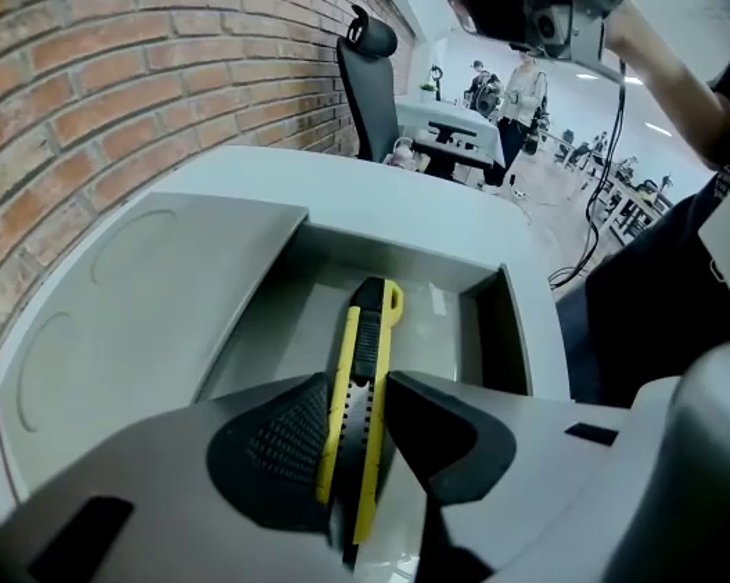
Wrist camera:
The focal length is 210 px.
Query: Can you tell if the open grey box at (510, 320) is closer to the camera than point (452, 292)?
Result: yes
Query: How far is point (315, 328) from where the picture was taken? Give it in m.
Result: ~0.144 m
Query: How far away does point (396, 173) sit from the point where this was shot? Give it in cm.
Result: ~28.2 cm
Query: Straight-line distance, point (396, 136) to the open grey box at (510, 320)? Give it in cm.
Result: ~106.1 cm
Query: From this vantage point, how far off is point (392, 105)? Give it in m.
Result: ~0.758 m
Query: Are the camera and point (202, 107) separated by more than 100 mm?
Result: yes
